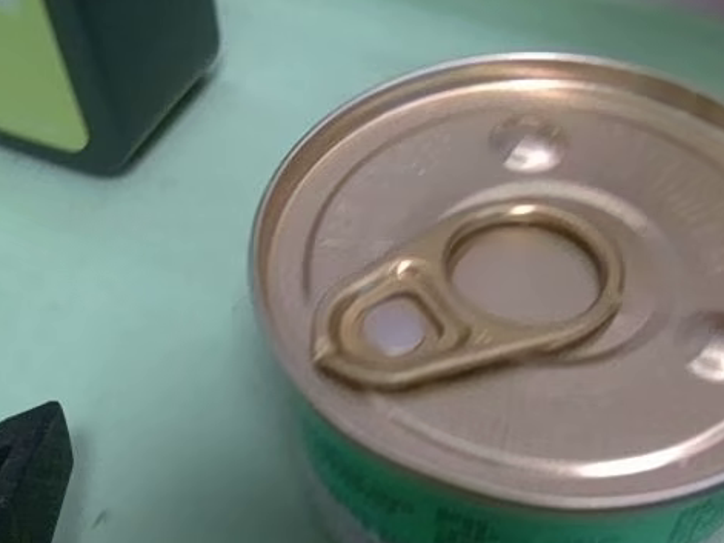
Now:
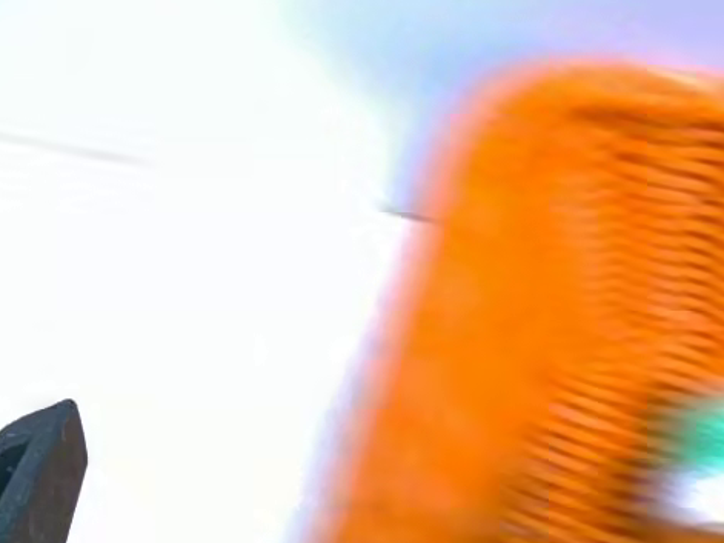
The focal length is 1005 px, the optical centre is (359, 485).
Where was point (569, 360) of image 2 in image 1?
out of view
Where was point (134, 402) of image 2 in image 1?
out of view
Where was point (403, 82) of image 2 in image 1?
out of view
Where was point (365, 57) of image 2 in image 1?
out of view
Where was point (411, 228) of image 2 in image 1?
out of view
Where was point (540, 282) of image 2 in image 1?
out of view
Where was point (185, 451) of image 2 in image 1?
out of view
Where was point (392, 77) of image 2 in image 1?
out of view
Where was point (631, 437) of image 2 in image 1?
out of view
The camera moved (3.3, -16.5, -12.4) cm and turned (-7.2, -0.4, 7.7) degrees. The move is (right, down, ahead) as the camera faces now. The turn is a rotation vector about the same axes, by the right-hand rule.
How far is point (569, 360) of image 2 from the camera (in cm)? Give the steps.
Same point in image 1: out of view, so can't triangulate
Depth by eye ≈ 30.9 cm
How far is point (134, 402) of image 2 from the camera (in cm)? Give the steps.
Same point in image 1: out of view, so can't triangulate
Depth by eye ≈ 35.0 cm
